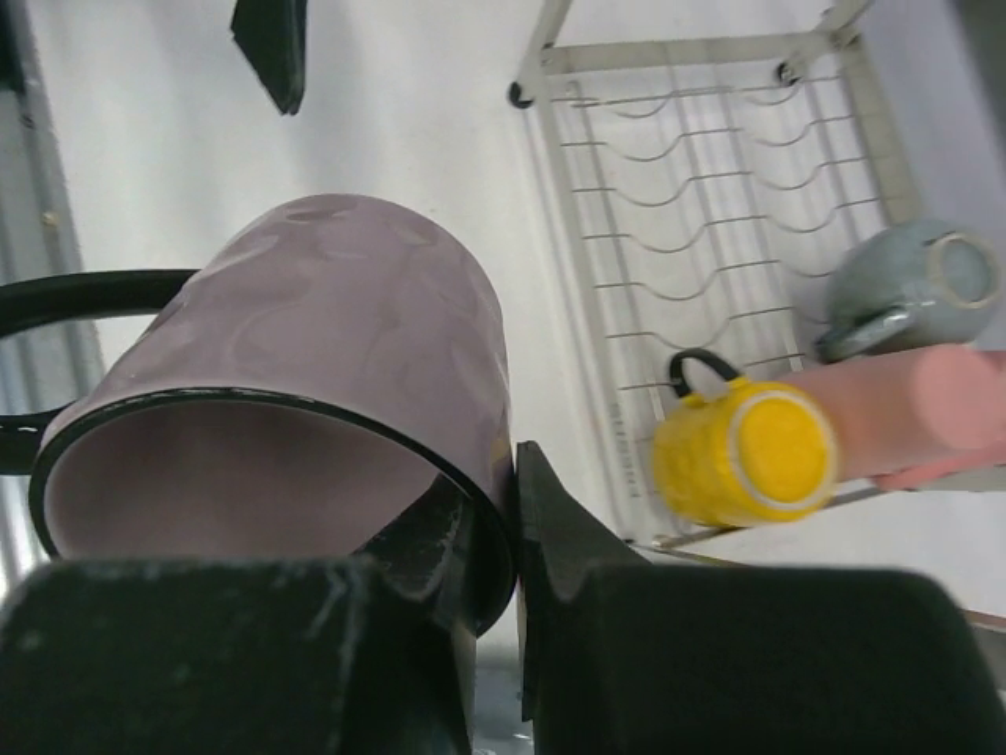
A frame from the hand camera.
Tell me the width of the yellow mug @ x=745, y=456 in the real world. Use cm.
It's about 11.1 centimetres across.
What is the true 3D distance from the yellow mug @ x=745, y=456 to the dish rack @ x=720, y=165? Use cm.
~30.7 centimetres
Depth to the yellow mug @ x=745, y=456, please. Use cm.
34.4 centimetres, roughly.
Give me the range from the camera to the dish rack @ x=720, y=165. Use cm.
53.7 centimetres.
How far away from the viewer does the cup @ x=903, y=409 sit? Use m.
Its depth is about 0.334 metres.
